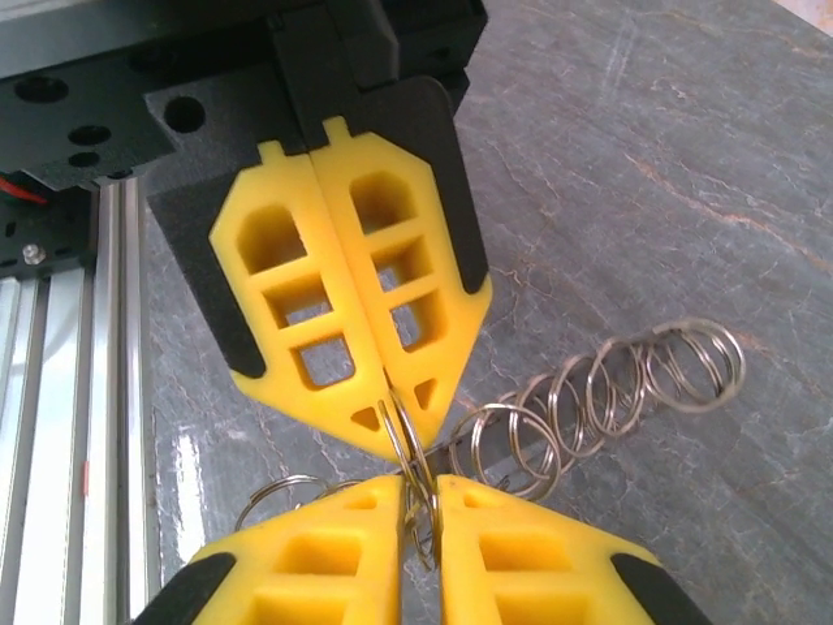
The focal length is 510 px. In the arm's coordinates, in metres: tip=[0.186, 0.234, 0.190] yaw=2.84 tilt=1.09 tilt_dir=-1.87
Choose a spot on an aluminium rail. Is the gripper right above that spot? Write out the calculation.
Aluminium rail: at (52, 391)
Where the gripper would land: (422, 609)
Error right in the image: about -0.221 m
Error up in the image: about 0.112 m
Image right, in the arm's axes = (cos(yaw), sin(yaw)) = (cos(2.84), sin(2.84)) = (-0.955, 0.297)
Image up, in the arm's axes = (-sin(yaw), cos(yaw)) = (-0.297, -0.955)
Move = error right * image right + error up * image up = -0.221 * (-0.955, 0.297) + 0.112 * (-0.297, -0.955) = (0.178, -0.173) m
Target = tip + move = (0.186, 0.234) + (0.178, -0.173) = (0.364, 0.061) m
Length of the move = sqrt(0.178^2 + (-0.173)^2) = 0.248 m
Lined up (within 0.02 m)? 0.248 >= 0.02, so no
